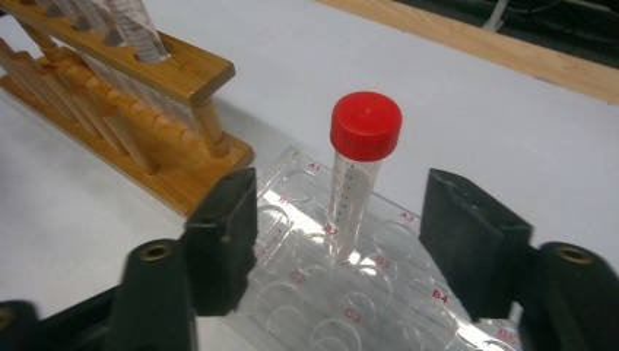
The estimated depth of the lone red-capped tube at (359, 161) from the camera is 9.6 centimeters.
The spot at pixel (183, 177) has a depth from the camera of 21.7 centimeters.
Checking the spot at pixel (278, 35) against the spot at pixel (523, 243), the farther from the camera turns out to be the spot at pixel (278, 35).
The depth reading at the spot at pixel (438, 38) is 37.7 centimeters.
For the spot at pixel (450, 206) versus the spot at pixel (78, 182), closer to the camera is the spot at pixel (450, 206).
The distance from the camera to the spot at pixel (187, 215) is 20.3 centimeters.
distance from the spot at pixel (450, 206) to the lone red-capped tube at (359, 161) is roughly 2.9 centimeters
